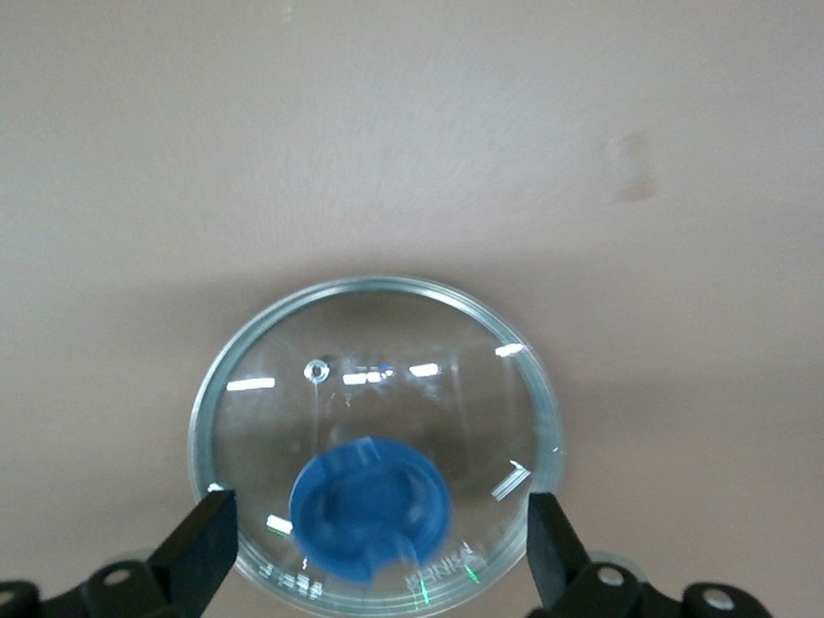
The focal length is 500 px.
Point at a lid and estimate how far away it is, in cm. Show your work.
Position in the image: (376, 417)
Edges: (189, 446), (561, 446)
Span in the image = 561 - 189 = 372 px
Actual span ≈ 17.6 cm
Depth = focal length × actual span / span in the image = 500 × 17.6 / 372 = 23.7 cm
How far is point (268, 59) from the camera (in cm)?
20.6
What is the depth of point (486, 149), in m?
0.216
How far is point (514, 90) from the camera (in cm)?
21.2
